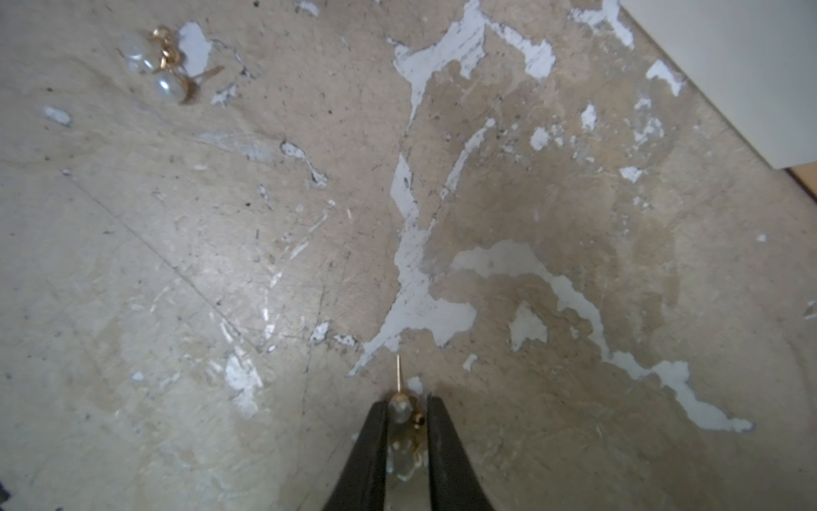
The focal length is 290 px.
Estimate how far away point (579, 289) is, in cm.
10.8
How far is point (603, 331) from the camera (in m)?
0.109
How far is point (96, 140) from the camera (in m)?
0.087
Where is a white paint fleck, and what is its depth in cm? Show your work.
Location: (659, 71)
Edges: (651, 67), (681, 86)
Apparent span = √((681 − 651)² + (86 − 67)²) = 36 px
Actual span ≈ 1.5 cm
Distance from the camera = focal length × actual span ÷ apparent span = 290 × 1.5 ÷ 36 = 12.1 cm
